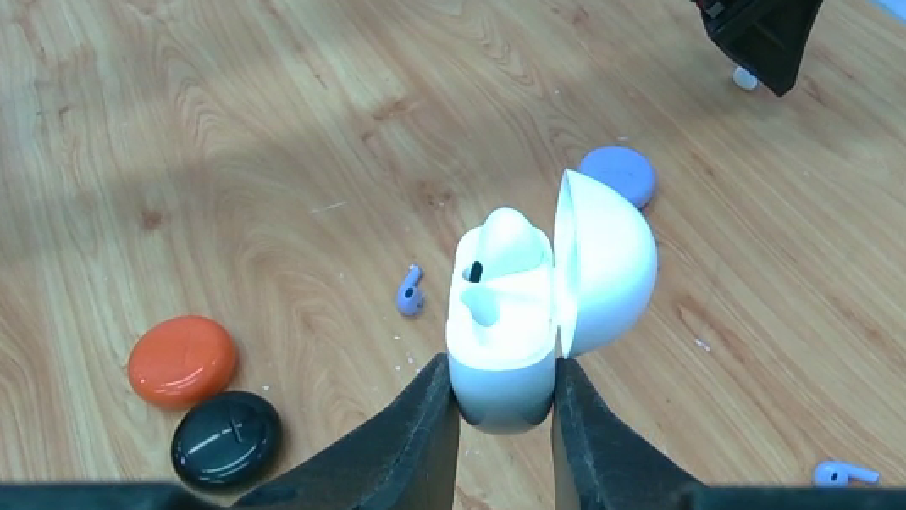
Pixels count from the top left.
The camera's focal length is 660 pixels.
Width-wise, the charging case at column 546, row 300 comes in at 4.7 cm.
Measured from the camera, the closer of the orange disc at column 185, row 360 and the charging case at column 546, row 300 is the charging case.
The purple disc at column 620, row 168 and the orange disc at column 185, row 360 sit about 26.3 cm from each other.
